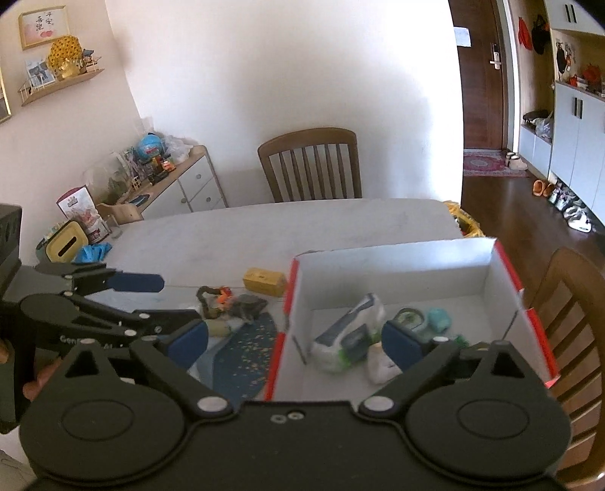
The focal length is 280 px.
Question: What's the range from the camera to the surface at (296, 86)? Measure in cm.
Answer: The depth is 107.5cm.

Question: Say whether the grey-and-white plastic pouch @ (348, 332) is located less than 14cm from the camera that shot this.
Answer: no

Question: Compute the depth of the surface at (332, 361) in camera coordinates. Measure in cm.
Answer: Looks like 31.9cm.

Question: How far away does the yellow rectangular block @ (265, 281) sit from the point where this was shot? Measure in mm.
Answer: It's 465mm away.

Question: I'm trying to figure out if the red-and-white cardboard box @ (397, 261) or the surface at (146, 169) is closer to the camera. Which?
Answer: The red-and-white cardboard box @ (397, 261) is in front.

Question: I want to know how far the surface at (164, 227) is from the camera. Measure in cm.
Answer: Depth: 79.4cm.

